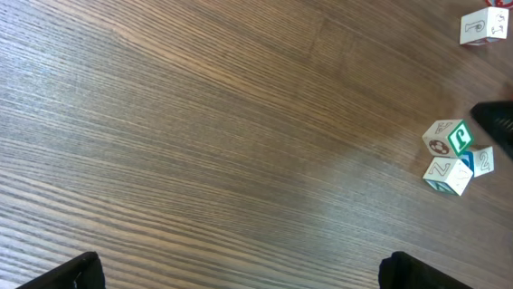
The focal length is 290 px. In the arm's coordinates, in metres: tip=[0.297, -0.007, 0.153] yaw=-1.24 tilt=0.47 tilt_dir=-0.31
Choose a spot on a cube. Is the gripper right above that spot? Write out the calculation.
Cube: at (484, 24)
Spot straight below the gripper: (188, 186)
Error right in the image ≈ 0.306 m
Error up in the image ≈ 0.165 m
Image right, in the arm's axes = (cos(yaw), sin(yaw)) = (cos(-1.24), sin(-1.24)) = (0.325, -0.946)
Image up, in the arm's axes = (-sin(yaw), cos(yaw)) = (0.946, 0.325)
Move = error right · image right + error up · image up = 0.306 · (0.325, -0.946) + 0.165 · (0.946, 0.325) = (0.256, -0.236) m
Goal = tip + move = (0.297, -0.007) + (0.256, -0.236) = (0.553, -0.243) m
Length of the move = √(0.256² + (-0.236)²) = 0.348 m
Lined up (within 0.02 m)? 0.348 ≥ 0.02, so no
